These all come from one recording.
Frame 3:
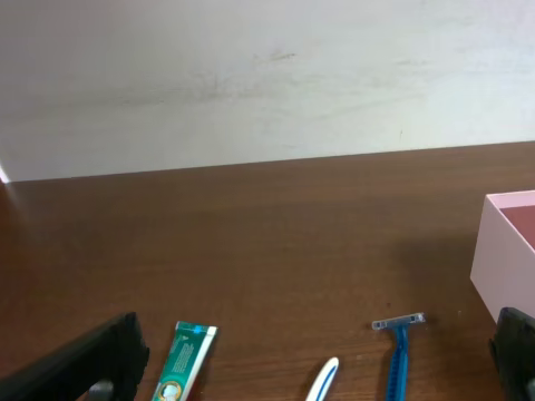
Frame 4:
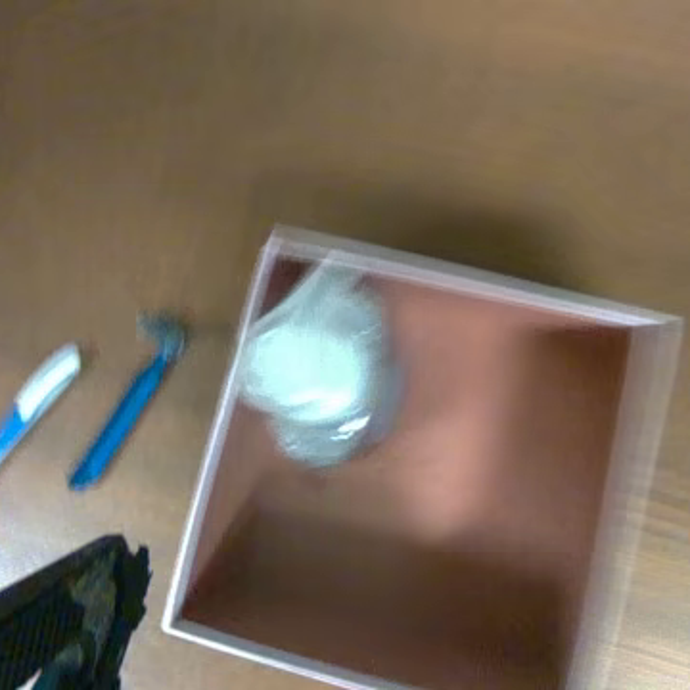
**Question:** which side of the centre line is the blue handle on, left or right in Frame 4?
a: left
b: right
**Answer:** a

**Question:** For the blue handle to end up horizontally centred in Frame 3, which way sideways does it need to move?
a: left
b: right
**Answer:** a

